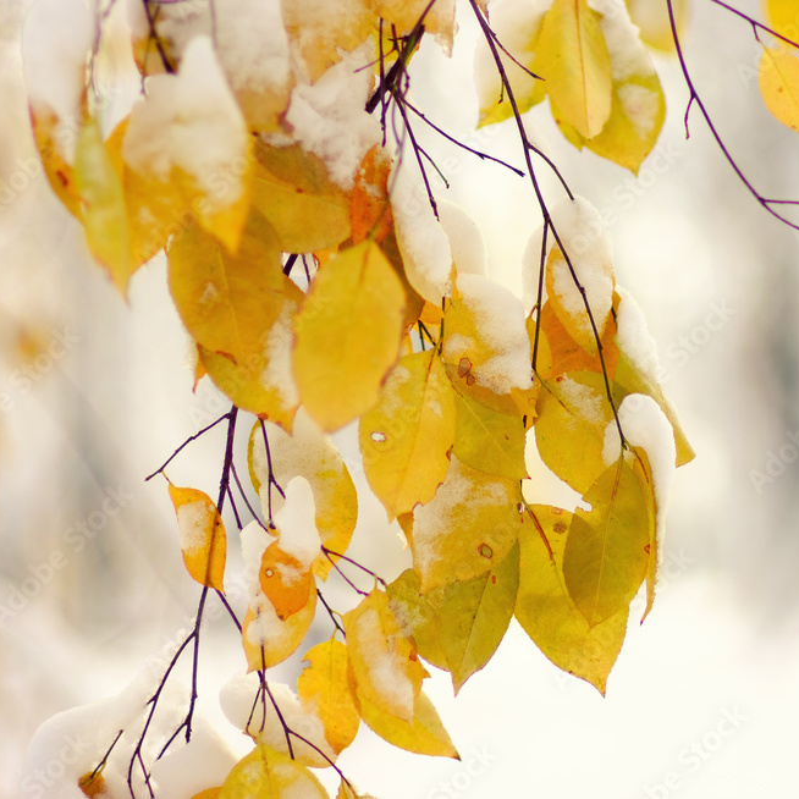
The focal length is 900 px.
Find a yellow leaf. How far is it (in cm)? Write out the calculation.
Position in the image: (347, 335)
Endpoints: (325, 430), (369, 242)
Span in pixels = √((369 − 325)² + (430 − 242)²) = 193 px
Actual span ≈ 5.9 cm
Distance from the camera = focal length × actual span ÷ span in pixels = 900 × 5.9 ÷ 193 = 27.5 cm
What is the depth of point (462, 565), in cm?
37.7
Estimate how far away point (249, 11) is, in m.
0.31
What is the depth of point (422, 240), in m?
0.36
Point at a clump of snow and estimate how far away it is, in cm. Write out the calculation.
Position in the image: (191, 127)
Endpoints: (187, 45), (211, 207)
Span in pixels = √((211 − 187)² + (207 − 45)²) = 164 px
Actual span ≈ 5.1 cm
Distance from the camera = focal length × actual span ÷ span in pixels = 900 × 5.1 ÷ 164 = 28.0 cm
